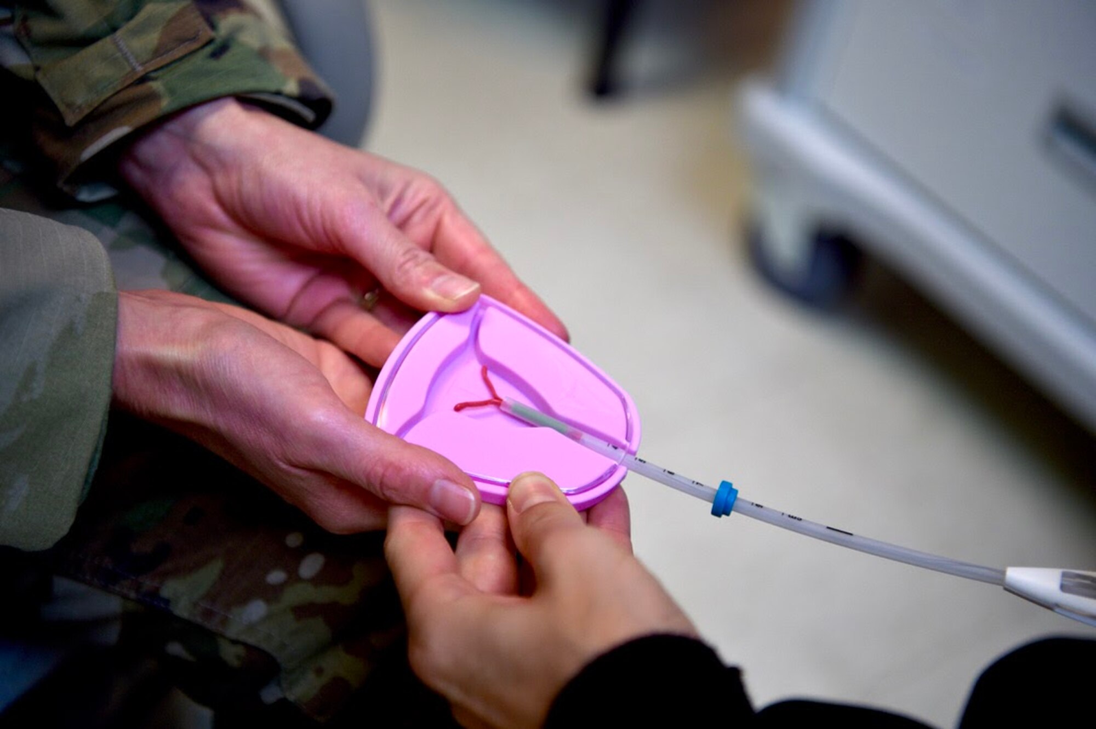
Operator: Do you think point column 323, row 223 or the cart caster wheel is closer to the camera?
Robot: point column 323, row 223
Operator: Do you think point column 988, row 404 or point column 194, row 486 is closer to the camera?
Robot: point column 194, row 486
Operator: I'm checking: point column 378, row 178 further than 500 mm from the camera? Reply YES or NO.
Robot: YES.
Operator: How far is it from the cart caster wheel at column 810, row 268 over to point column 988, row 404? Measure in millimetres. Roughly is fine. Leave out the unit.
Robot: 201
